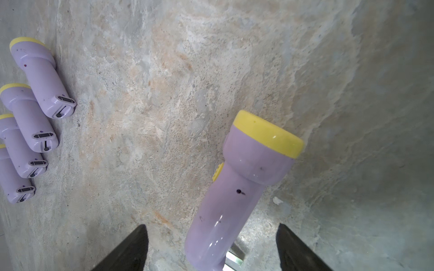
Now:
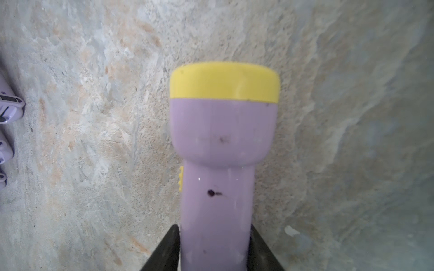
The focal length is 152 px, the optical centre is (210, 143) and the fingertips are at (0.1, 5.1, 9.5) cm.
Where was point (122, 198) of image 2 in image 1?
[150, 179]
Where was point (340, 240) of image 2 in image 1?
[309, 205]
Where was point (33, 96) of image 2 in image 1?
[84, 99]
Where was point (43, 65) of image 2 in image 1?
[98, 76]
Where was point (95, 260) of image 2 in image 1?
[120, 232]
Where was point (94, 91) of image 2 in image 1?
[137, 98]
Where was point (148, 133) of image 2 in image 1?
[177, 129]
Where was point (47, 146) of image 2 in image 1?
[91, 138]
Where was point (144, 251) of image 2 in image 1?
[164, 223]
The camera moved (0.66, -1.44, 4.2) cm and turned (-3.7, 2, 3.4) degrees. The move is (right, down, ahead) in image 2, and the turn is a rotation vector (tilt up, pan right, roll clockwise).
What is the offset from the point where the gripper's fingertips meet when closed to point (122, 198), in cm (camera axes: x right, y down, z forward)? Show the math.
In image 1: (150, 179)
Lens distortion: small
Without the rotation = (150, 179) rotated by (3.7, -2, -3.4) degrees = (147, 173)
Disparity in x = 147 - 122 = 25 px
Pixels from centre = 147 - 210 = -63 px
Depth = (focal length × move right - pixels from centre × move ahead) / disparity = (152 × 0.66 - (-63) × 4.2) / 25 = (100.32 - (-264.6)) / 25 = 364.92 / 25 = 14.6 cm
Right of the camera ≈ -8.4 cm
Down from the camera ≈ 4.9 cm
Offset = (right, down, depth) - fingertips = (-8.4, 4.9, 14.6) - (0.1, 5.1, 9.5) = (-8.5, -0.2, 5.1) cm
Between the fingers? no
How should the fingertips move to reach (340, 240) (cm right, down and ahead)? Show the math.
In image 1: (309, 205)
Lens distortion: small
Without the rotation = (309, 205) rotated by (3.7, -2, -3.4) degrees = (303, 187)
Disparity in y = 187 - 240 = -53 px
Pixels from centre = 187 - 143 = 44 px
Depth = (focal length × move down - pixels from centre × move ahead) / disparity = (152 × (-1.44) - 44 × 4.2) / (-53) = (-218.88 - 184.8) / (-53) = -403.68 / (-53) = 7.6 cm
Right of the camera ≈ 6.6 cm
Down from the camera ≈ 4.5 cm
Offset = (right, down, depth) - fingertips = (6.6, 4.5, 7.6) - (0.1, 5.1, 9.5) = (6.5, -0.6, -1.9) cm
Between the fingers? no
